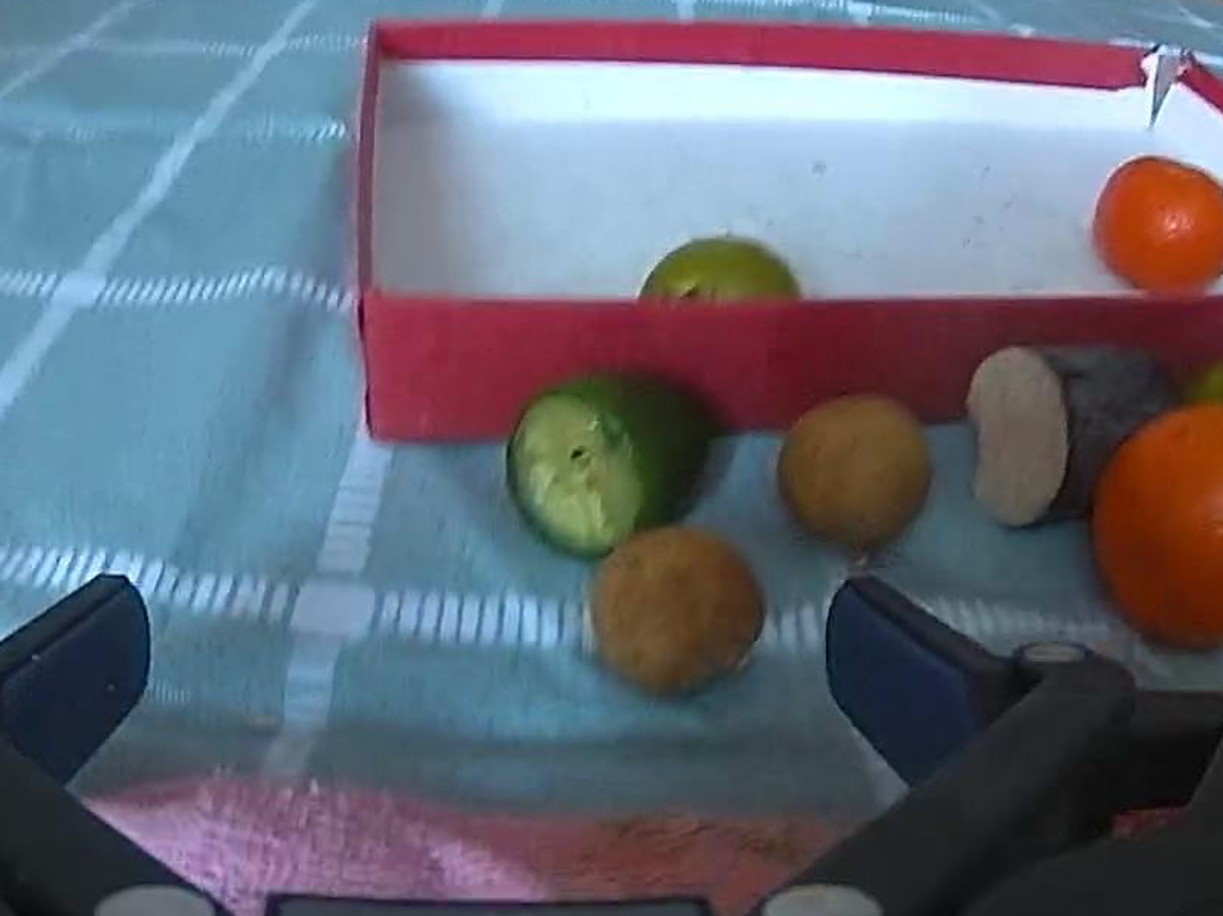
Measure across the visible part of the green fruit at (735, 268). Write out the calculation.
True span: about 2.9 cm
Opposite edges: (654, 268), (790, 268)
Span in the image = 790 - 654 = 136 px
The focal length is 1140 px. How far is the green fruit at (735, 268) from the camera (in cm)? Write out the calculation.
Depth = focal length * true span / span in the image = 1140 * 2.9 / 136 = 24.3 cm
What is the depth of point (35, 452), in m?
0.222
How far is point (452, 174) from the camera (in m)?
0.342
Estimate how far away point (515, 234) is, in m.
0.306
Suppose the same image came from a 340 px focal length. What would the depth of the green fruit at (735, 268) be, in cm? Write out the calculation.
Depth = focal length * true span / span in the image = 340 * 2.9 / 136 = 7.2 cm
